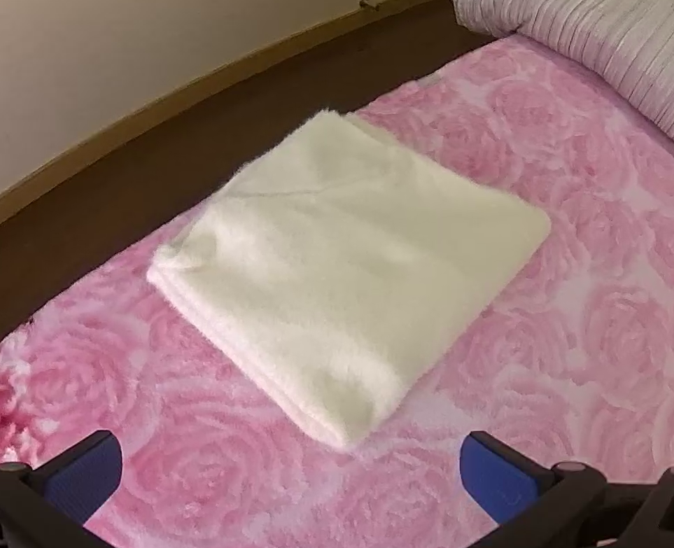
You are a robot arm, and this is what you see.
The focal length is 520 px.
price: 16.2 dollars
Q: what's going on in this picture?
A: a folded cream-coloured fluffy cloth is lying on a pink blanket, with two gripper fingers at the bottom edge of the view.
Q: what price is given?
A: the price given is 16.2 dollars.
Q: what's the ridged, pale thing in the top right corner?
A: looks like a pillow or cushion
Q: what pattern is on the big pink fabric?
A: roses
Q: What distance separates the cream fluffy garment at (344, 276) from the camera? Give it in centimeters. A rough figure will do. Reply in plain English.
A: The depth is 39cm.
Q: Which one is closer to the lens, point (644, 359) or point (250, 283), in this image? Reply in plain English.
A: Pretty sure it's point (250, 283).
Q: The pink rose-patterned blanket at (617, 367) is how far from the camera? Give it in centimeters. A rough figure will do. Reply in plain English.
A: Its depth is about 45cm.
